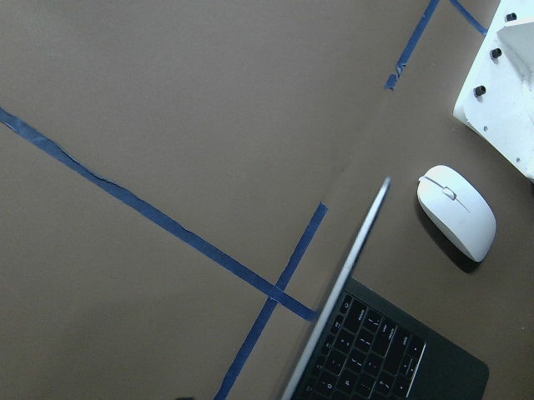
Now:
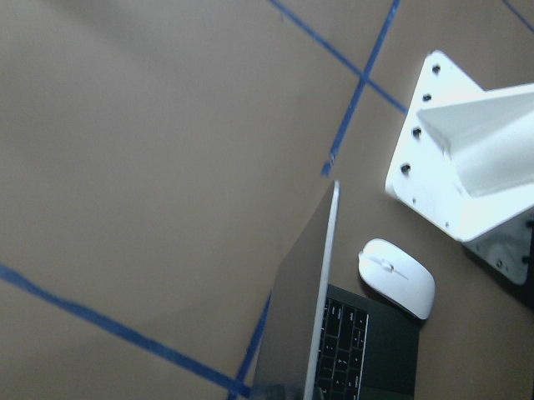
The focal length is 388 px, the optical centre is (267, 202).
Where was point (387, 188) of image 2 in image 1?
[457, 111]
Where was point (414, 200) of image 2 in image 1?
[485, 128]
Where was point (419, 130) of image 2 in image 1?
[498, 52]
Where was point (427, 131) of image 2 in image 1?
[507, 54]
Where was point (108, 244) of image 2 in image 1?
[153, 125]
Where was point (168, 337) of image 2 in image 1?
[211, 231]
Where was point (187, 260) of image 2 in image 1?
[235, 155]
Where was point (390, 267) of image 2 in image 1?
[453, 194]
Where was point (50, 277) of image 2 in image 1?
[92, 151]
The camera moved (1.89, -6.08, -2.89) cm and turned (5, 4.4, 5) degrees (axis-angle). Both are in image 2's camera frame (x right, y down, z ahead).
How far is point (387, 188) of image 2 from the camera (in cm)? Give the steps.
Match in image 1: (457, 111)
Lens distortion: small
Without the rotation = (457, 111) rotated by (-5, -4.4, -5) degrees = (412, 134)
Parallax in y = 134 - 188 = -54 px
Pixels from centre = 134 - 202 = -68 px
Depth = (focal length * move down - pixels from centre * move ahead) / parallax = (388 * (-6.08) - (-68) * (-2.89)) / (-54) = (-2359.04 - 196.52) / (-54) = -2555.56 / (-54) = 47.3 cm
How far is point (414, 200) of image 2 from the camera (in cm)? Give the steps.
Match in image 1: (485, 128)
Lens distortion: small
Without the rotation = (485, 128) rotated by (-5, -4.4, -5) degrees = (439, 148)
Parallax in y = 148 - 200 = -52 px
Pixels from centre = 148 - 202 = -54 px
Depth = (focal length * move down - pixels from centre * move ahead) / parallax = (388 * (-6.08) - (-54) * (-2.89)) / (-52) = (-2359.04 - 156.06) / (-52) = -2515.1 / (-52) = 48.4 cm
